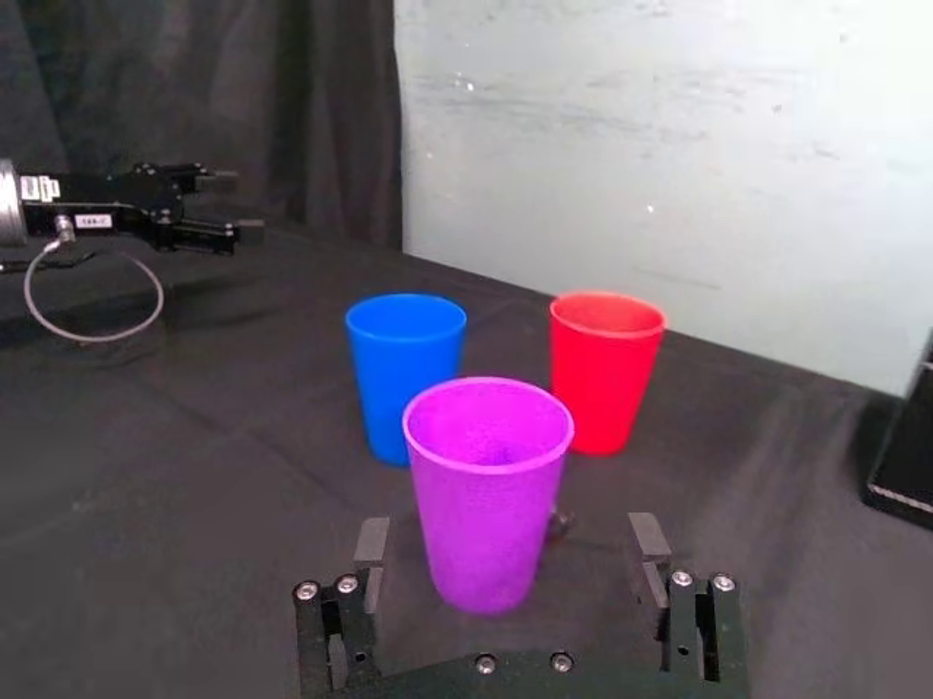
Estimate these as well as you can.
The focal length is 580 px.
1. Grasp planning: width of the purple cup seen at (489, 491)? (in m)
0.052m.
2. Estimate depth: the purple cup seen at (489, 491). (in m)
0.191m.
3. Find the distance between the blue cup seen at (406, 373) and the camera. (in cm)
28.7cm.
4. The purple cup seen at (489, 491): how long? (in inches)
3.8in.
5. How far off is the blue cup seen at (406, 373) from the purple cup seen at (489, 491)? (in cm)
11.0cm.
